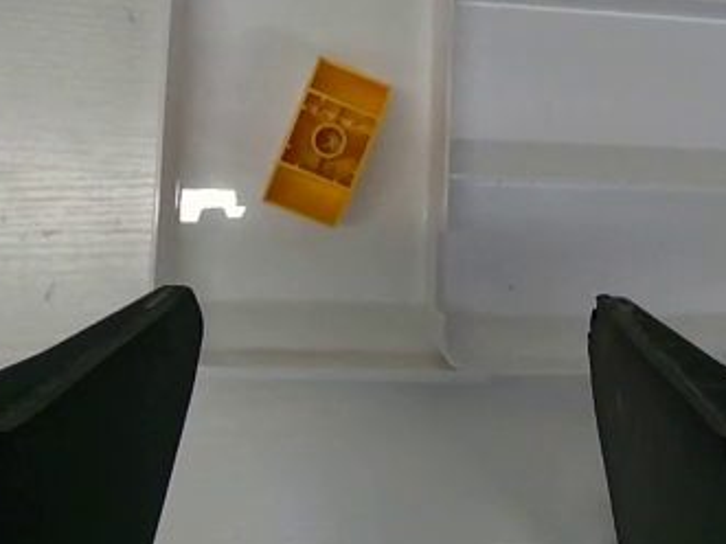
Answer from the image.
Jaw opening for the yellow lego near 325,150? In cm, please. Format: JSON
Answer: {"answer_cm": 3}
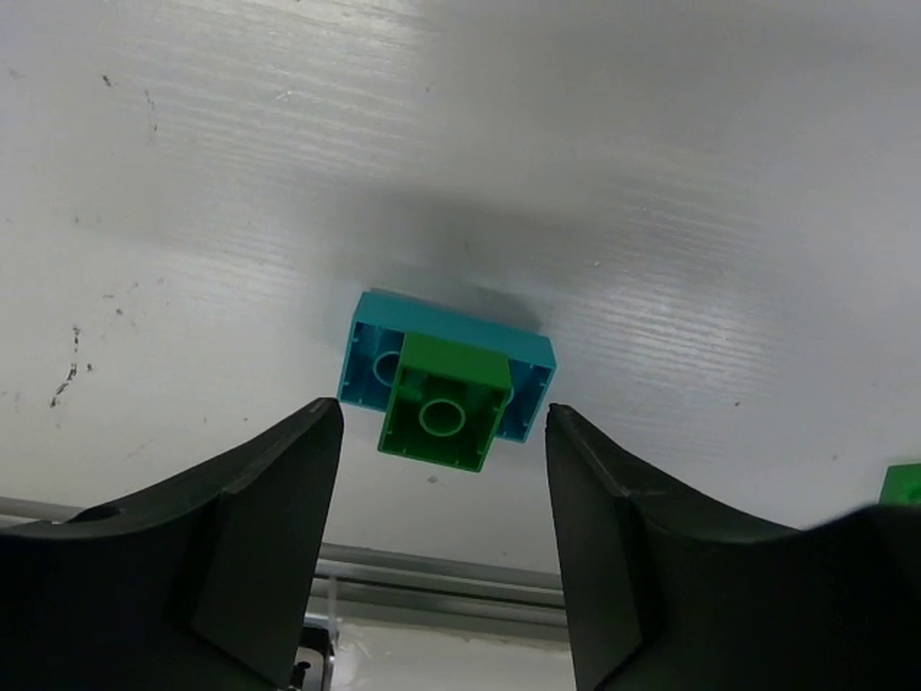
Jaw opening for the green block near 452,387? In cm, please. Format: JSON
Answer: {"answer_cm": 3}
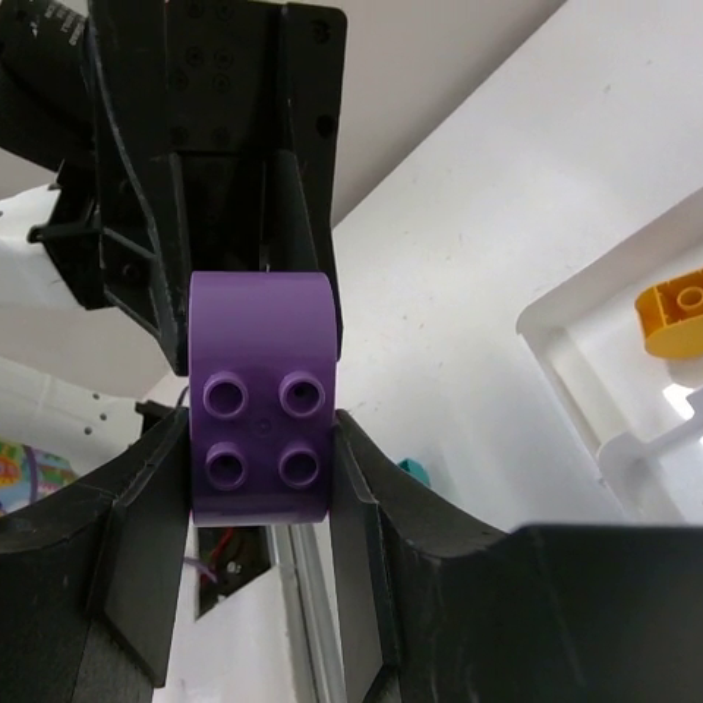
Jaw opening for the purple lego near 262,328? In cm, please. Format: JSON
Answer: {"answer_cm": 3}
